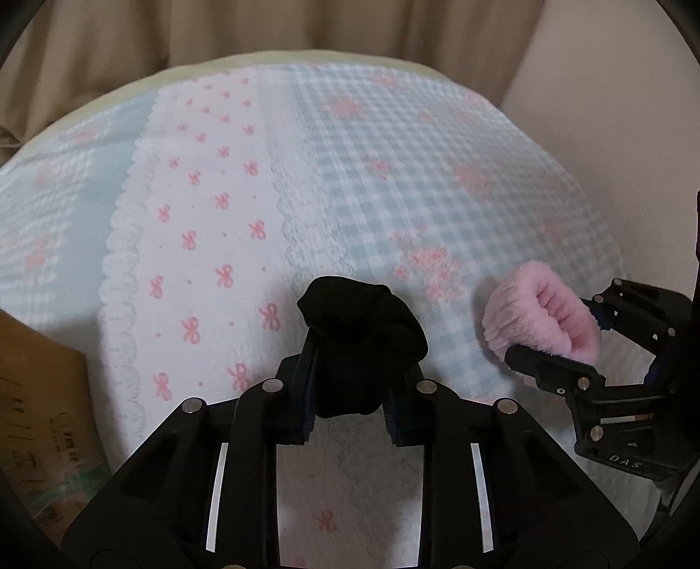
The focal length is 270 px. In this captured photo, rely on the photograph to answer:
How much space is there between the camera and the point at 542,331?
93 mm

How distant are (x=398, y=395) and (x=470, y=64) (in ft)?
2.01

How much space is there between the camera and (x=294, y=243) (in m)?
0.16

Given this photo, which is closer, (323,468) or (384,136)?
(323,468)

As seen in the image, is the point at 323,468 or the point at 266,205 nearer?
the point at 323,468

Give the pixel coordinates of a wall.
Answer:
(613, 109)

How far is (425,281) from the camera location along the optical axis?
16.0cm

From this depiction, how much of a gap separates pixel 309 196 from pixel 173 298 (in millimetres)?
110

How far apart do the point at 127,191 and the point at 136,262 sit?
2.99 inches

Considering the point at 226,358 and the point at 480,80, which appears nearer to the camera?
the point at 226,358

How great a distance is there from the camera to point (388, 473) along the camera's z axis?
0.10 meters

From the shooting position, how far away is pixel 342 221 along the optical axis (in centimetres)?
17.3

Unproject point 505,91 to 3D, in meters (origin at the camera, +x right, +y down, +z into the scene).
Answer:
(0.343, -0.395, 0.429)

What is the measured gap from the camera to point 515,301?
10.7 cm

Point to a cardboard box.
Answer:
(39,415)

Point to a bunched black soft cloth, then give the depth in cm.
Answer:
(359, 342), 9.1 cm

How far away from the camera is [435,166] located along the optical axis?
0.22 m

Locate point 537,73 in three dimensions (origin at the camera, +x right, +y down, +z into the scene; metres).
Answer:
(0.374, -0.393, 0.332)

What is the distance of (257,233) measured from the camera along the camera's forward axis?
0.16 metres

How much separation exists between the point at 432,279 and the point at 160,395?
16.9cm
